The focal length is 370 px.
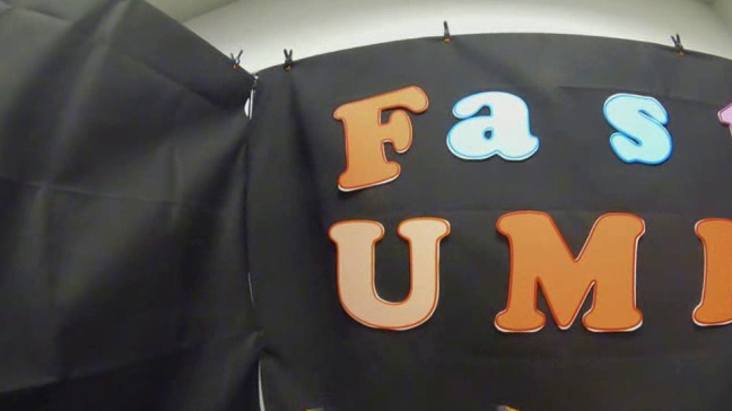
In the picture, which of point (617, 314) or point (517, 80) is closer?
point (617, 314)

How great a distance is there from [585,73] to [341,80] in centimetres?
73.9

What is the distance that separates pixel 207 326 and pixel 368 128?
0.77 meters

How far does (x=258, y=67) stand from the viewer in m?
1.30

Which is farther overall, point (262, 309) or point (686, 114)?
point (262, 309)

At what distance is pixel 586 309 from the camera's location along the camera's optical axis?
0.65 meters

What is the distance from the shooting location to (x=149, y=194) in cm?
76.9

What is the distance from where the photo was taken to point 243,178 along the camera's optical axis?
1113 millimetres

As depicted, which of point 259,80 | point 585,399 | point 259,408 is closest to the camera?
point 585,399

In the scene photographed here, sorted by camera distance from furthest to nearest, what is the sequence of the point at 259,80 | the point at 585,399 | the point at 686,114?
the point at 259,80 > the point at 686,114 > the point at 585,399

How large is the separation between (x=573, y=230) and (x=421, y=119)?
52.5 cm

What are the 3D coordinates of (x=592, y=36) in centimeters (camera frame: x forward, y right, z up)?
(82.9, 64.5, 62.9)

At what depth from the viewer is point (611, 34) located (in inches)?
34.50

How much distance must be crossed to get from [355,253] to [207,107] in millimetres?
688

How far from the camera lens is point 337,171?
1.04 metres

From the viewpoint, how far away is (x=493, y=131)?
2.882 ft

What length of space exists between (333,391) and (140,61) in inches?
47.10

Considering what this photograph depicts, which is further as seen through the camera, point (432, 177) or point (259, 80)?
point (259, 80)

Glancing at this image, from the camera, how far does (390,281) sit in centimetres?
89.2

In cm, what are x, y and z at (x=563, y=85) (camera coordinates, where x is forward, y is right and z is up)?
(82.7, 50.9, 39.6)

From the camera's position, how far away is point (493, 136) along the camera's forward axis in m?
0.88

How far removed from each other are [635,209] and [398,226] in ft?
1.93

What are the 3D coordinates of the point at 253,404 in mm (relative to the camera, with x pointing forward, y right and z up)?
(919, -373, -675)
